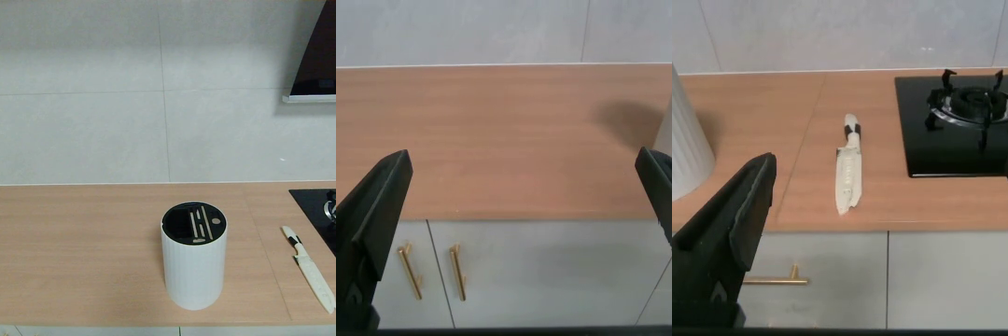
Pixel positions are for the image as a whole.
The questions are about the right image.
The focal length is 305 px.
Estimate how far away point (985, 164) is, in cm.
49.0
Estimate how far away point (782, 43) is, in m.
0.851
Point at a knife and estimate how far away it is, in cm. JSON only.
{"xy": [849, 174], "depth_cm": 46.3}
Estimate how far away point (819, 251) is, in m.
0.502
